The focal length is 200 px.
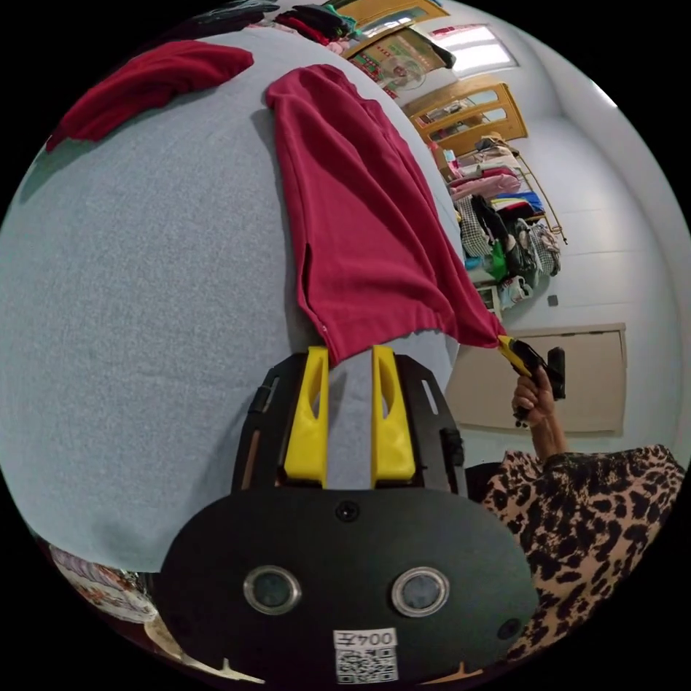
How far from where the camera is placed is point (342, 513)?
4.6cm

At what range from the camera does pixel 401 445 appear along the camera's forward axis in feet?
0.225

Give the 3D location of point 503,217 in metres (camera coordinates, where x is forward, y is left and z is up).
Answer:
(1.434, -1.548, 1.277)

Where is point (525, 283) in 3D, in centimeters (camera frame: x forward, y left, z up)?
(144.3, -168.9, 59.6)

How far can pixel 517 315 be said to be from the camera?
64.77 inches

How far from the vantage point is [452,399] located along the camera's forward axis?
2091 millimetres

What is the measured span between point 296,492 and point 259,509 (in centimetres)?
1.2

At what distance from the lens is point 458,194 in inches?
69.60

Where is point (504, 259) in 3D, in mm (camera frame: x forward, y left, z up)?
(1483, -1486, 821)

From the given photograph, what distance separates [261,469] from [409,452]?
0.173ft

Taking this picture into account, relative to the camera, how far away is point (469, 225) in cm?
132.3

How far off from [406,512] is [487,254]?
2048 millimetres

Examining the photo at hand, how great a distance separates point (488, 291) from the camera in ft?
5.666

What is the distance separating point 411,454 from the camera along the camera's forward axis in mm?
66

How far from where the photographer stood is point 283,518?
42mm
